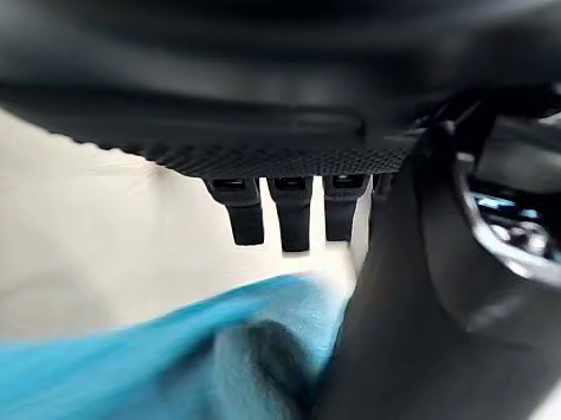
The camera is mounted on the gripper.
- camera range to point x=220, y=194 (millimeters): 127
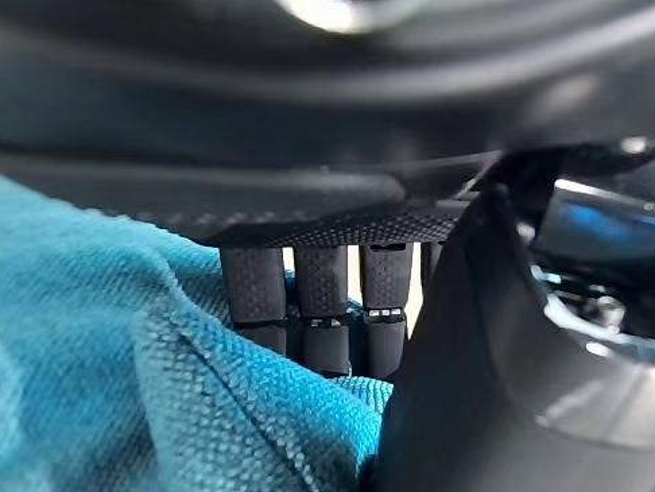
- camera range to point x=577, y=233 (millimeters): 62
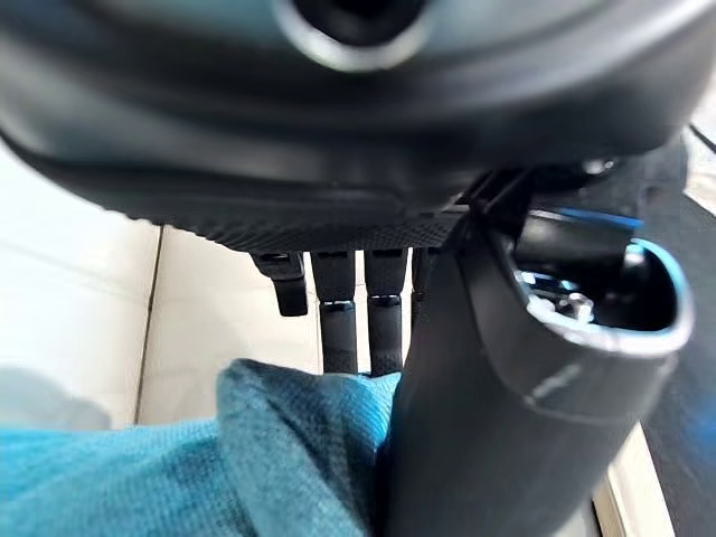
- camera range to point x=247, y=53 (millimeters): 44
